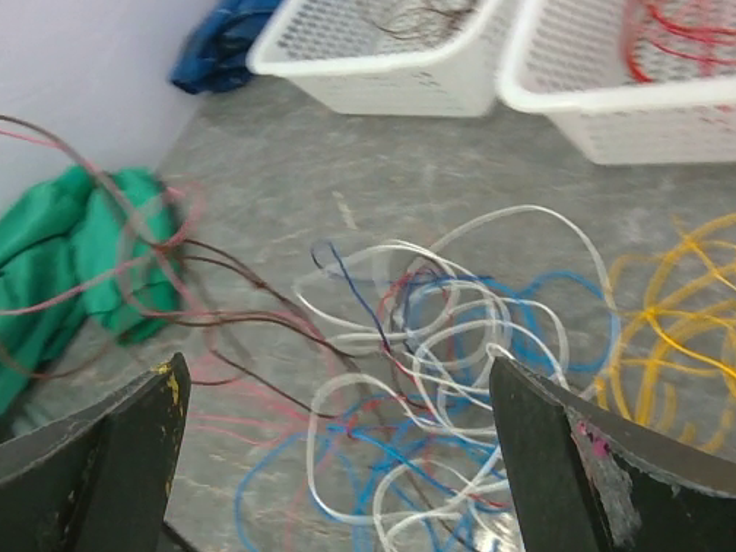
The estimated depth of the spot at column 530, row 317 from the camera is 39.1 cm.
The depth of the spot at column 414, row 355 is 42.1 cm.
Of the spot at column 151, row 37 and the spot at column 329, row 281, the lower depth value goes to the spot at column 329, row 281.
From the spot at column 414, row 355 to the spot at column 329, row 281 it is 12.0 cm.
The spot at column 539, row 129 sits 47.6 cm from the camera.
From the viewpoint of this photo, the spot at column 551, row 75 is 40.0 cm away.
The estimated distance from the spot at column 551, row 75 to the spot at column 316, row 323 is 26.1 cm.
